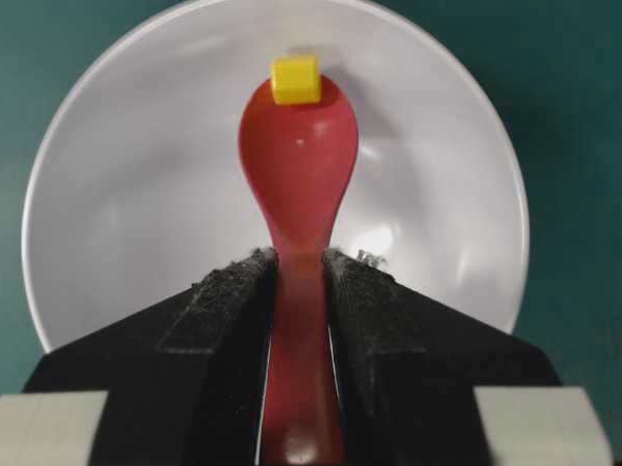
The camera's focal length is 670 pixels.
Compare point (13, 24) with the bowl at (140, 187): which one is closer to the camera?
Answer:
I'd say the bowl at (140, 187).
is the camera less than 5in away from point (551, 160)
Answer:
No.
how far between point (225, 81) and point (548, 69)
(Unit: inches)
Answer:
roughly 4.9in
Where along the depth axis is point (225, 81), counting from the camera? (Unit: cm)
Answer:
Around 23.2cm.
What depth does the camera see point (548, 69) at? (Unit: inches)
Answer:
10.1in, roughly.
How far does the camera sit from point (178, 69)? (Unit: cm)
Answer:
The depth is 22.2cm.
